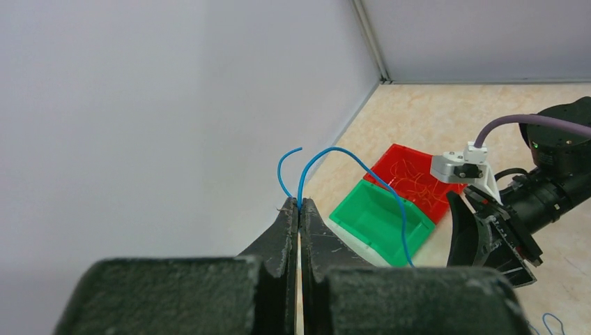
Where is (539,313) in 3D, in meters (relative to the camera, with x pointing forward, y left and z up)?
(0.454, -0.364, -0.223)

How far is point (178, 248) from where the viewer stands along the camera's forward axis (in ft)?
2.302

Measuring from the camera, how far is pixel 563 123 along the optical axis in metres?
0.280

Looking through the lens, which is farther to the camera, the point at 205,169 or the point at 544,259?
the point at 205,169

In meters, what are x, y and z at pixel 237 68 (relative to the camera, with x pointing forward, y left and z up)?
(0.714, 0.150, 0.236)

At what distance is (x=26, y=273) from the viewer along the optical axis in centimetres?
52.1

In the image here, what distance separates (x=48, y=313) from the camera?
21.74 inches

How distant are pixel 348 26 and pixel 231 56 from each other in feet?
1.416

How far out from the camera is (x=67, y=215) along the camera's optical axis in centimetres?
54.5

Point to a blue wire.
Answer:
[301,183]

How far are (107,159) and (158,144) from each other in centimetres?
9.7

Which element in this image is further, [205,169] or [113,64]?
[205,169]

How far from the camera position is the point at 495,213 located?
31.2 centimetres

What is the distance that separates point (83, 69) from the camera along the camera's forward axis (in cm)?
52.0

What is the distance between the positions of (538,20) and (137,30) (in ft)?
2.854

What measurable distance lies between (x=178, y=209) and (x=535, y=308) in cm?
69.0

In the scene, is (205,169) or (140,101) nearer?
(140,101)

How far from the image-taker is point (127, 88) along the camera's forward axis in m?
0.572
